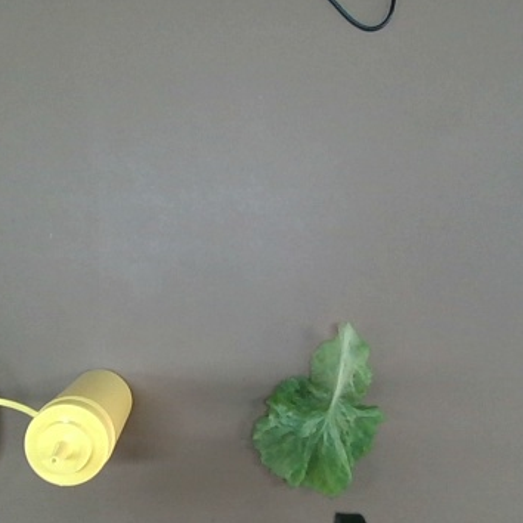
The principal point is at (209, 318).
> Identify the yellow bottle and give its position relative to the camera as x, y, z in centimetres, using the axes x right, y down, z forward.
(-9.8, 8.4, 41.0)
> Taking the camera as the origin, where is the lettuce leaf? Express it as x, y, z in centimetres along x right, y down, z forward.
(10.4, 11.0, 56.0)
